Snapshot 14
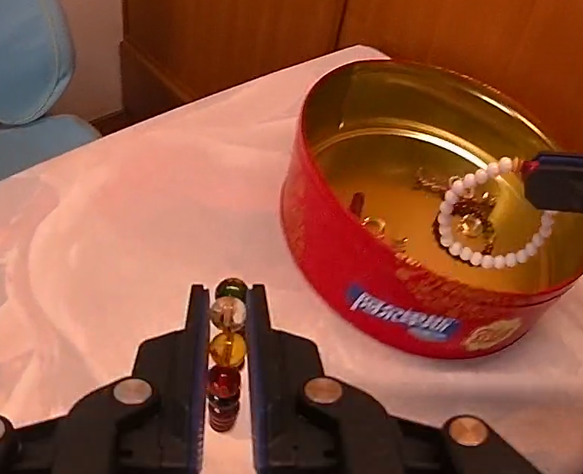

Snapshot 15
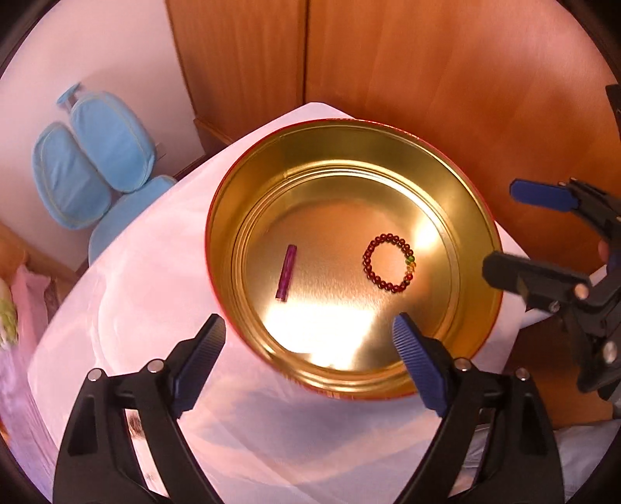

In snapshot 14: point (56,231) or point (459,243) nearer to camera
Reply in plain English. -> Looks like point (56,231).
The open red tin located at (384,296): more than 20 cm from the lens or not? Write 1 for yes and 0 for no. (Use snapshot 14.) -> 1
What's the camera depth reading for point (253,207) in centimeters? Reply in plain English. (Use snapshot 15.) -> 25.3 cm from the camera.
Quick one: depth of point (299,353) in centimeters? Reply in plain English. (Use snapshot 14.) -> Its depth is about 9.7 cm.
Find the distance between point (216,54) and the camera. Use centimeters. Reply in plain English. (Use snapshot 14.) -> Around 92.9 cm.
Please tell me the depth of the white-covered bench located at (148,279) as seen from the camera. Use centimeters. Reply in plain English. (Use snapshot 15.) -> 23.3 cm or so.
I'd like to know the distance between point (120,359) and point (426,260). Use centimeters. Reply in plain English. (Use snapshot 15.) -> I get 37.5 cm.
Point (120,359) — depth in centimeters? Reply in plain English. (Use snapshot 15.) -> 19.1 cm from the camera.
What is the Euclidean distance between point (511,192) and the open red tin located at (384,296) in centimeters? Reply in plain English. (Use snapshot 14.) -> Best guess: 23.3 cm.
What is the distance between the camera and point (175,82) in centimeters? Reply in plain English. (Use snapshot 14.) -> 110.0 cm from the camera.
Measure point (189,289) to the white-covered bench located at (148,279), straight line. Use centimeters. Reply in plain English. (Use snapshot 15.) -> approx 6.1 cm
